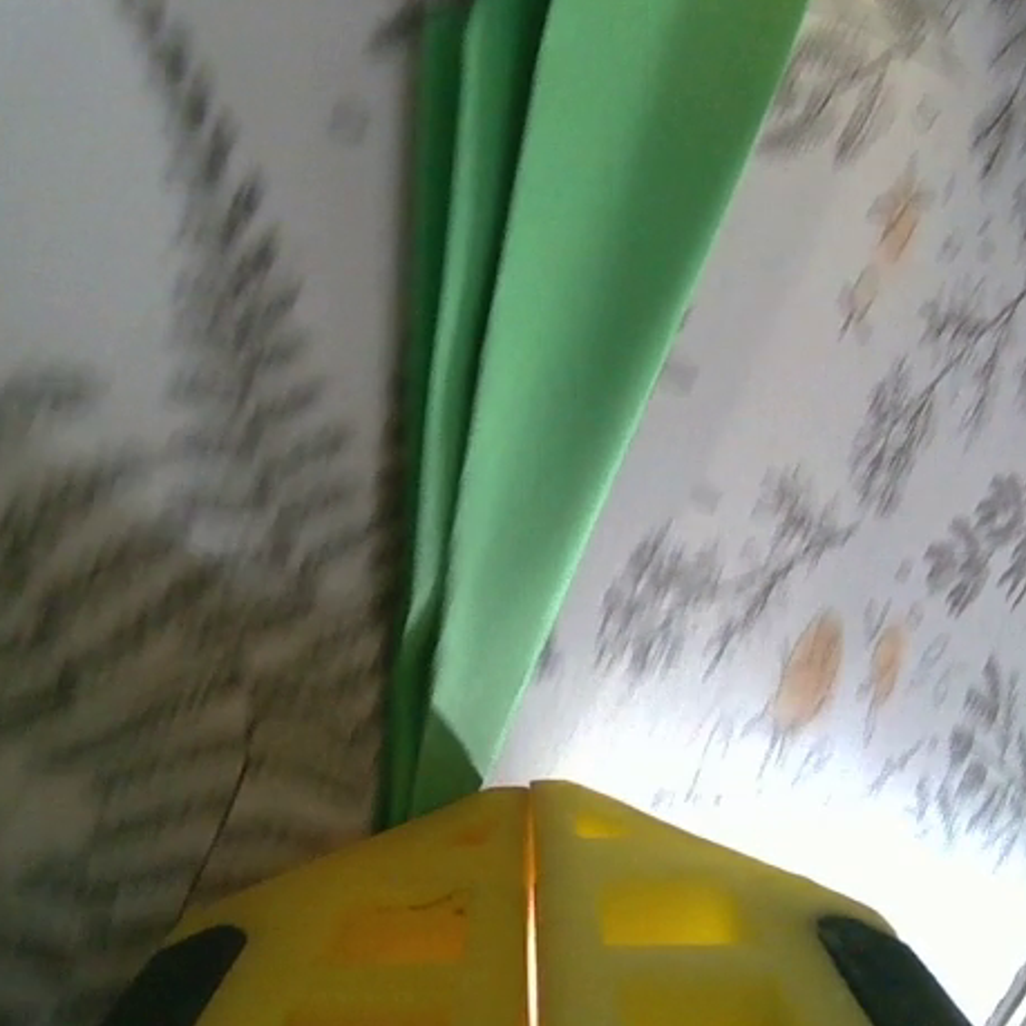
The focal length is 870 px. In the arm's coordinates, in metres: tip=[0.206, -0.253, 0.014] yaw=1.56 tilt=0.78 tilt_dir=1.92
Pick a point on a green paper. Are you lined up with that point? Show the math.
Green paper: at (662, 61)
Where the gripper would land, going straight down: (513, 817)
Offset right in the image: about 0.018 m
Offset up in the image: about 0.079 m
Image right, in the arm's axes = (cos(yaw), sin(yaw)) = (cos(1.56), sin(1.56)) = (0.011, 1.000)
Image up, in the arm's axes = (-sin(yaw), cos(yaw)) = (-1.000, 0.011)
Move = offset right * image right + offset up * image up = 0.018 * (0.011, 1.000) + 0.079 * (-1.000, 0.011) = (-0.079, 0.019) m
New position = tip + move = (0.206, -0.253) + (-0.079, 0.019) = (0.127, -0.234) m
Distance to move = sqrt((-0.079)^2 + 0.019^2) = 0.081 m
Lined up (within 0.02 m)? 0.081 >= 0.02, so no
